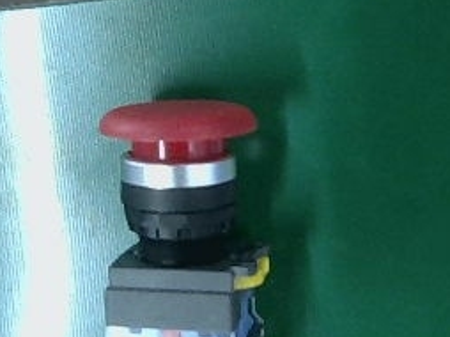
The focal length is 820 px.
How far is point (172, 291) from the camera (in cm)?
20.2
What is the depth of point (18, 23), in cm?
23.4
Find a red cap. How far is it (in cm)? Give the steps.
Location: (170, 130)
Endpoints: (100, 131), (254, 131)
Span in the image = 254 − 100 = 154 px
Actual span ≈ 3.9 cm
Depth = focal length × actual span ÷ span in the image = 820 × 3.9 ÷ 154 = 20.8 cm
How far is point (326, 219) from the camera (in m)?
0.22
